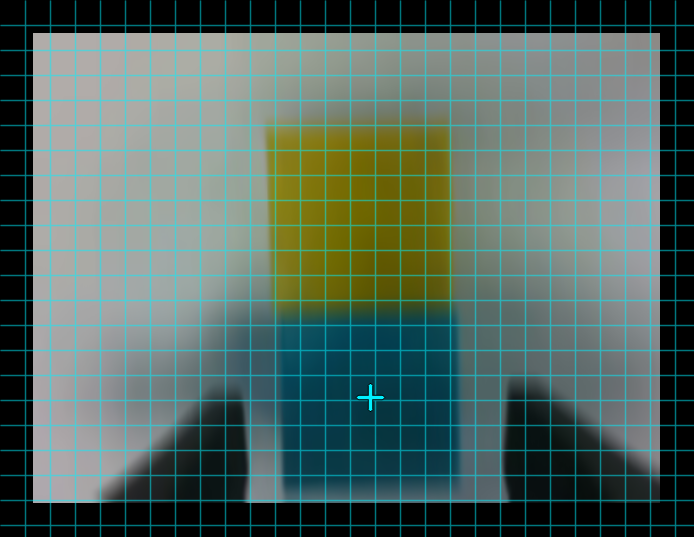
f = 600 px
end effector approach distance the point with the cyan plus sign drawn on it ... 7 millimeters
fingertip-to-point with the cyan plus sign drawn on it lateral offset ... 2 millimeters to the right
